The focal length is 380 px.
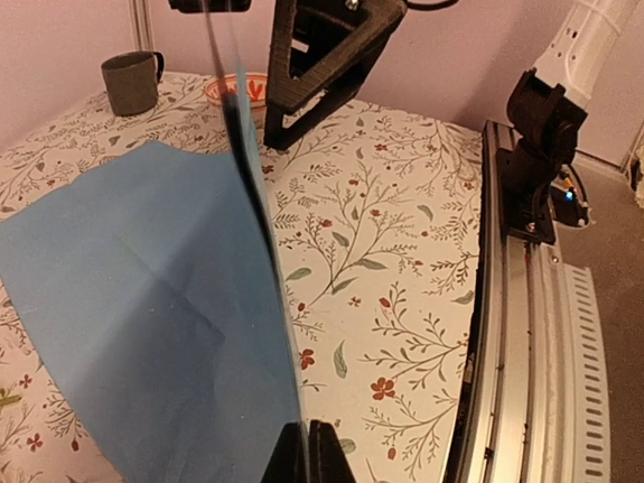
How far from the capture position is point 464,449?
228 mm

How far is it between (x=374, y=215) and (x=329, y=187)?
0.211ft

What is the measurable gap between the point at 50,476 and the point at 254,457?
147 mm

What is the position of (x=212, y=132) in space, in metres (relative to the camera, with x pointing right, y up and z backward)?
(-0.154, 0.153, -0.508)

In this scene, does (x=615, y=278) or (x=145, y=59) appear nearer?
(x=615, y=278)

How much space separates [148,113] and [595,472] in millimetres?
712

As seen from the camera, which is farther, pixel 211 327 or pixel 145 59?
pixel 145 59

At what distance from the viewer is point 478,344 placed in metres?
0.29

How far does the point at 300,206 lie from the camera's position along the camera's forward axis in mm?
400

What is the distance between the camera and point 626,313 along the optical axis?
0.32 metres

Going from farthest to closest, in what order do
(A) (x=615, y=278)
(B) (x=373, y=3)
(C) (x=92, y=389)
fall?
(A) (x=615, y=278)
(C) (x=92, y=389)
(B) (x=373, y=3)

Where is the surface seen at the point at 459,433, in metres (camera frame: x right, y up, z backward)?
(0.100, -0.137, -0.239)

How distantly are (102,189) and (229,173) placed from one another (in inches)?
6.13

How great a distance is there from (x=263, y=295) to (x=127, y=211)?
0.621 feet

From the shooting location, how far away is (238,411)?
237mm

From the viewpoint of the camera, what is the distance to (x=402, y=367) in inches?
10.75

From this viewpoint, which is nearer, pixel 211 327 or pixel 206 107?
pixel 211 327

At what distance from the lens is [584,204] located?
44.3 cm

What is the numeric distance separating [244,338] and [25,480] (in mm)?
203

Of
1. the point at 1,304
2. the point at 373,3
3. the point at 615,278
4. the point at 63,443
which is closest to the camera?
the point at 373,3

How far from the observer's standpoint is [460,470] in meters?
0.22

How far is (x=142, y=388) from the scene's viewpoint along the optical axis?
24.0 cm

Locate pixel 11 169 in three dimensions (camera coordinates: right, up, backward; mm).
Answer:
(-459, 109, -430)
